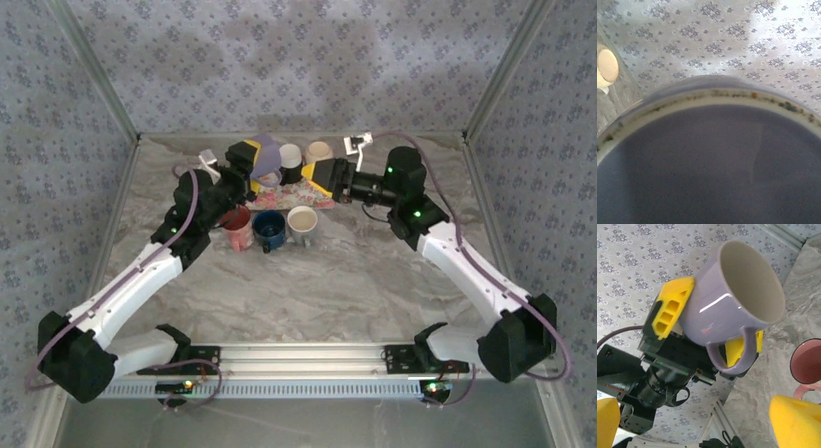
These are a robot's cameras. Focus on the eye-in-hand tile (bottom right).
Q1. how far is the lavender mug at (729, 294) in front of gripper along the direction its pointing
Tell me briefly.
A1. 0.07 m ahead.

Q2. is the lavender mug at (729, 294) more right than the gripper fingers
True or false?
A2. True.

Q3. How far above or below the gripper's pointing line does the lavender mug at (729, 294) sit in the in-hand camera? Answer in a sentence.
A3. Nudge it 0.04 m up.

